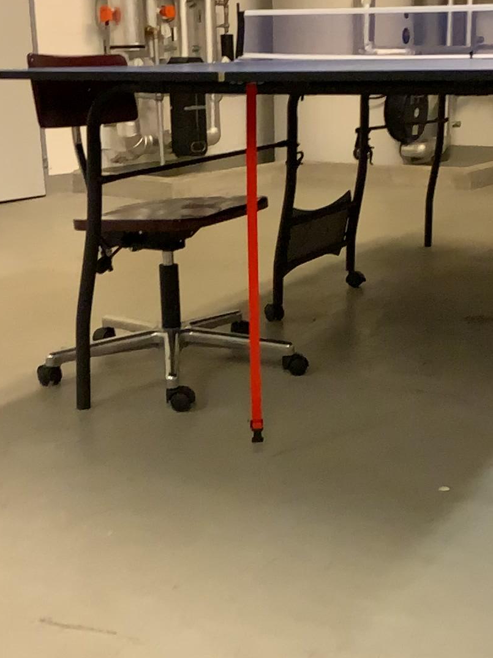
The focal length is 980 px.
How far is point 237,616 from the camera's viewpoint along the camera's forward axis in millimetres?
1399

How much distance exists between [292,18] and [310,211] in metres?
0.60

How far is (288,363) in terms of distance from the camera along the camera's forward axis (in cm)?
252

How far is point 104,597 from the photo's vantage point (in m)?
1.46

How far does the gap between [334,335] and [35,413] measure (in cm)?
93

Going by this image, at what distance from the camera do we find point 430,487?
5.88 feet

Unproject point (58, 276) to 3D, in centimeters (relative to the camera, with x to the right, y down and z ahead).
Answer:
(-68, -19, 360)

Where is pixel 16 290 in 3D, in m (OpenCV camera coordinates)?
(-0.79, -0.13, 3.40)

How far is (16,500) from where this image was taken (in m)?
1.78

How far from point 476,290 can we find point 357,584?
193 cm

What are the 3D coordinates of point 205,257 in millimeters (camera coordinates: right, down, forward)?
(-134, -234, 3213)

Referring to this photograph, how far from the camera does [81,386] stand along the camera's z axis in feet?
7.49

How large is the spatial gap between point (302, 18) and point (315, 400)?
1348 mm

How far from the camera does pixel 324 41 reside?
9.52ft

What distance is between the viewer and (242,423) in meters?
2.10

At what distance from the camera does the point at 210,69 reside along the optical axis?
169cm

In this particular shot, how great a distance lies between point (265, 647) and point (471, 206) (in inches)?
145
